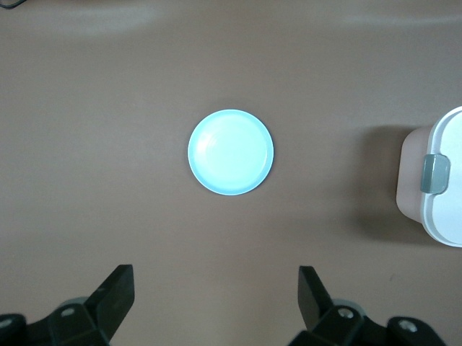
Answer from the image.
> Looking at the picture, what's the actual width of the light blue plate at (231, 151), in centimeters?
18.7 cm
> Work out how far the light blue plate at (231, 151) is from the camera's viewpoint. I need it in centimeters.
61.8 cm
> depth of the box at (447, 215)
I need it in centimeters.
46.3 cm
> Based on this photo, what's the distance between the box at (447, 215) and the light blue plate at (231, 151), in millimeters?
412 mm
